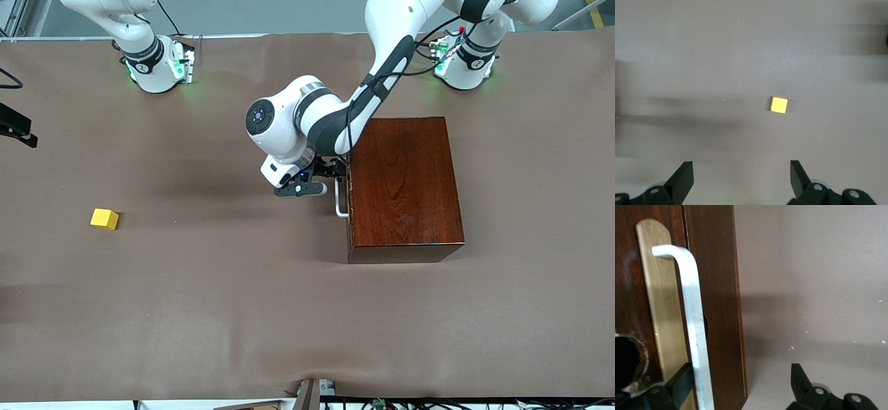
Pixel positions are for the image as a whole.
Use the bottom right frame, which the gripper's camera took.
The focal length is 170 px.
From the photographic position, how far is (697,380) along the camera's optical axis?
13.8 centimetres

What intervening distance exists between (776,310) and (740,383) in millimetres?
146

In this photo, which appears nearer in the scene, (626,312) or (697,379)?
(626,312)

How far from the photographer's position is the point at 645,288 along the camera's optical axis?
0.127 metres

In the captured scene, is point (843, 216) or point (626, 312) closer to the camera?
point (626, 312)

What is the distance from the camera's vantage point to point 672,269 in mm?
147

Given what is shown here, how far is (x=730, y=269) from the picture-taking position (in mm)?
252

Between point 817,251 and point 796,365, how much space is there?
16.1 centimetres

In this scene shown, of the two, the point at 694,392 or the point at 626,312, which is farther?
the point at 694,392

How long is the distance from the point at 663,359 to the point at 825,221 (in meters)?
0.244

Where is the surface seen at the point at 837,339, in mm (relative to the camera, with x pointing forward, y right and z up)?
(237, 123, -43)

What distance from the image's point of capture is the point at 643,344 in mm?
126

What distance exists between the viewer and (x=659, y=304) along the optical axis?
0.445 ft

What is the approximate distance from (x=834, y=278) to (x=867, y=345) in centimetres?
10.3

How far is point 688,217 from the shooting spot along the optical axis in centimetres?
17.1

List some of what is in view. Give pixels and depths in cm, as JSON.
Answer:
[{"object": "handle", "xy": [693, 328], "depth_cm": 13.0}]

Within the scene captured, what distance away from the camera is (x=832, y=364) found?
247 millimetres

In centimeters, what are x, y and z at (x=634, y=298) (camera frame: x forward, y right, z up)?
(12.0, -8.6, 0.8)
